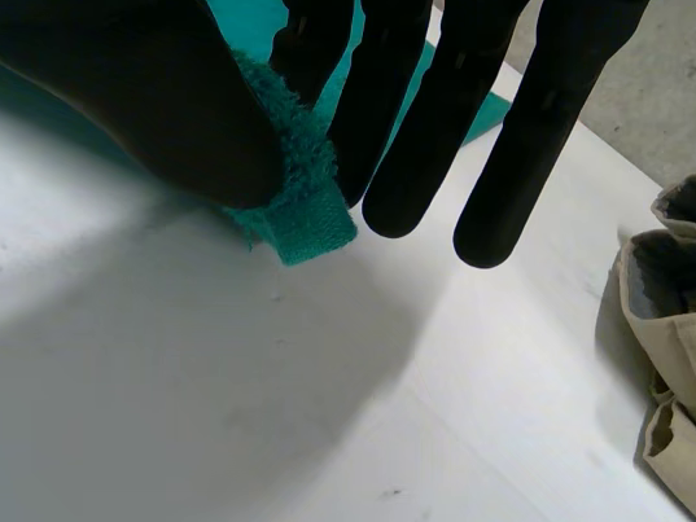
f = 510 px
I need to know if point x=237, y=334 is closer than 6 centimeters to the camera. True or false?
False.
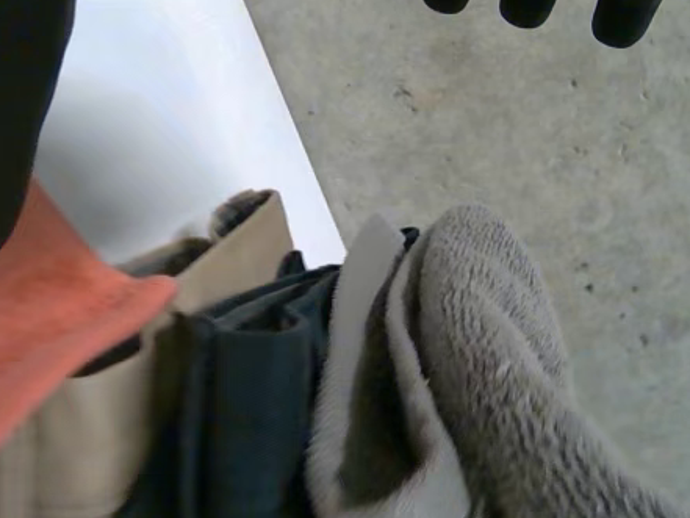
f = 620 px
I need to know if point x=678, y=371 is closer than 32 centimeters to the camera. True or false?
False.
